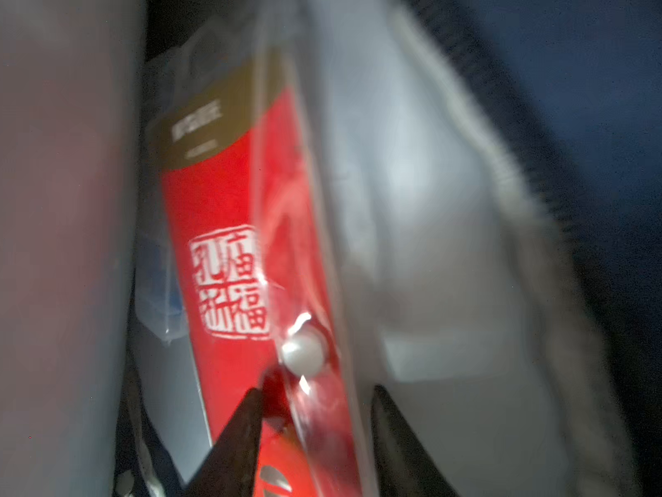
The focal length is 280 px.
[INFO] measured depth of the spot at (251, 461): 0.07 m
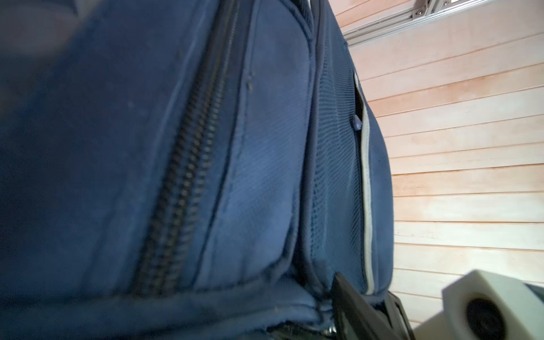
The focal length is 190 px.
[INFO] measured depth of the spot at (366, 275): 0.15 m
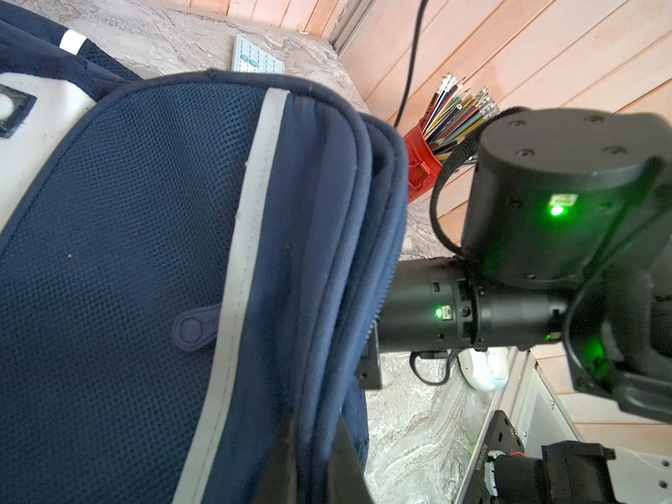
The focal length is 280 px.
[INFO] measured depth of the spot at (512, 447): 0.46 m
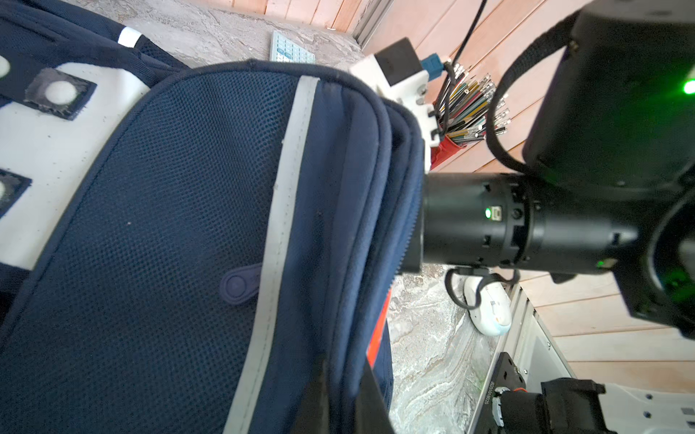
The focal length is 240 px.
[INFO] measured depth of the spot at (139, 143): 0.14 m
